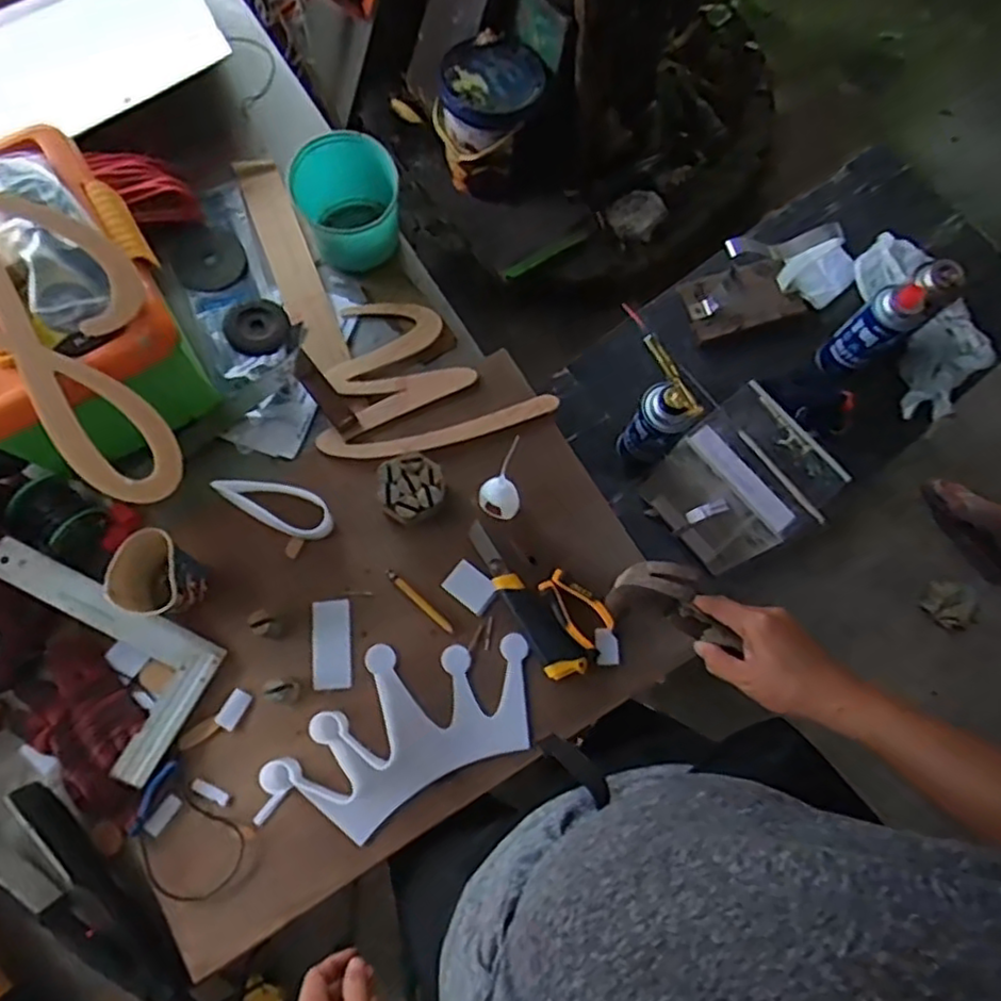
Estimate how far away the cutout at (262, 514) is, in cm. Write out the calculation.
Opposite edges: (211, 483), (334, 524)
Physical size ≈ 14.4 cm
Apparent size = √((334 - 211)² + (524 - 483)²) = 130 px
Focal length ≈ 700 px
Depth = focal length · physical size / apparent size = 700 · 14.4 / 130 = 77.5 cm
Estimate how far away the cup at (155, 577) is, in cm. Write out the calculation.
Opposite edges: (104, 576), (206, 575)
Physical size ≈ 10.4 cm
Apparent size = √((206 - 104)² + (576 - 575)²) = 102 px
Depth = focal length · physical size / apparent size = 700 · 10.4 / 102 = 71.4 cm
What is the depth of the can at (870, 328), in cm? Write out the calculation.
Opposite edges: (822, 371), (924, 288)
Physical size ≈ 18.2 cm
Apparent size = √((924 - 822)² + (371 - 288)²) = 132 px
Depth = focal length · physical size / apparent size = 700 · 18.2 / 132 = 96.5 cm
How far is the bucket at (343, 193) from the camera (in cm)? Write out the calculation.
Opposite edges: (343, 130), (343, 273)
Physical size ≈ 17.2 cm
Apparent size = 273 - 130 = 143 px
Depth = focal length · physical size / apparent size = 700 · 17.2 / 143 = 84.2 cm
